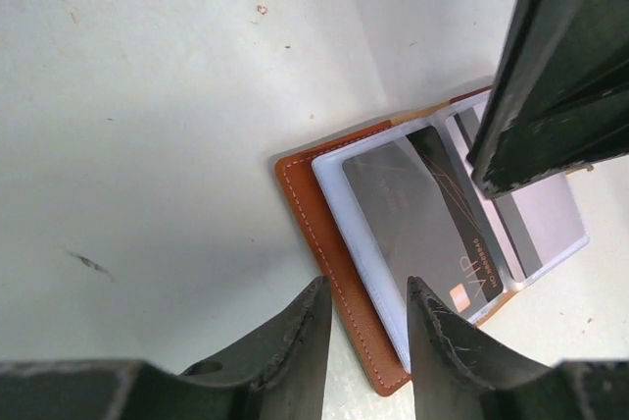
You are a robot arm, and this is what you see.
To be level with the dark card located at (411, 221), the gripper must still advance 38 millimetres.
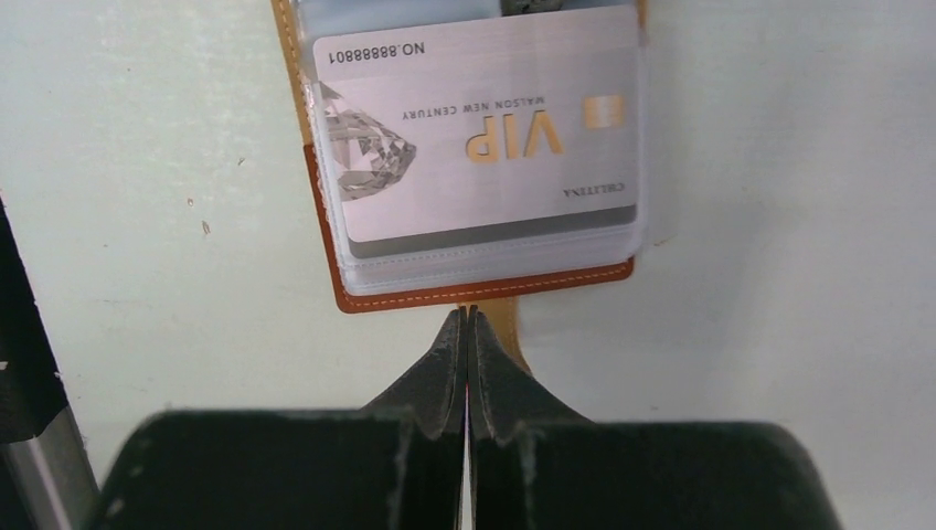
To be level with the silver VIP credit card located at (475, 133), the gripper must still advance 29 millimetres.
